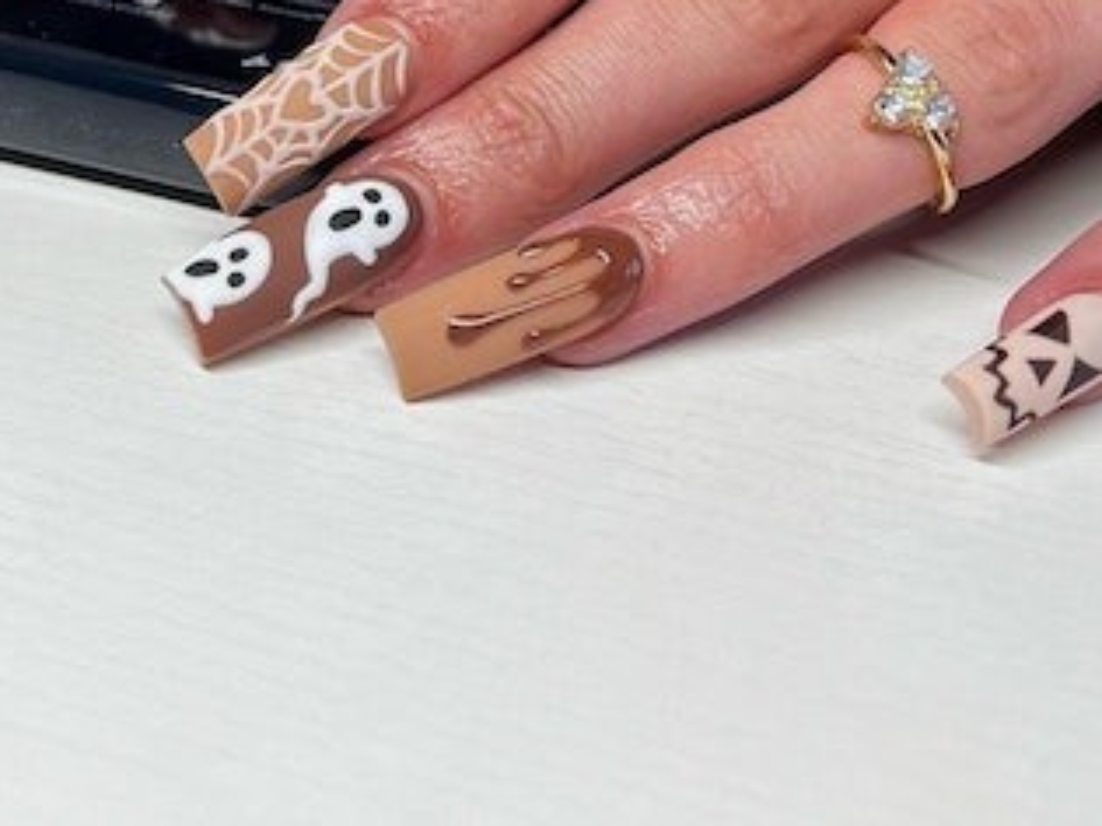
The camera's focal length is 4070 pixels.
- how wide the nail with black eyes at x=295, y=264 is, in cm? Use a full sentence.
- From the image, the width of the nail with black eyes at x=295, y=264 is estimated at 1.0 cm.
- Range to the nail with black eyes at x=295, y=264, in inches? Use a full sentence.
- From where the picture was taken, the nail with black eyes at x=295, y=264 is about 13.7 in away.
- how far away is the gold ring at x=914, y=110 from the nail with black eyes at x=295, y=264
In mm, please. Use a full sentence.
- Going straight from the nail with black eyes at x=295, y=264 to the gold ring at x=914, y=110 covers 57 mm.
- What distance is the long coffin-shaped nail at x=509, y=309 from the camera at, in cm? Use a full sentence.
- The distance between the lens and the long coffin-shaped nail at x=509, y=309 is 34.4 cm.
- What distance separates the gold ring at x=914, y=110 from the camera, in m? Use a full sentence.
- The camera sees the gold ring at x=914, y=110 at a depth of 0.362 m.
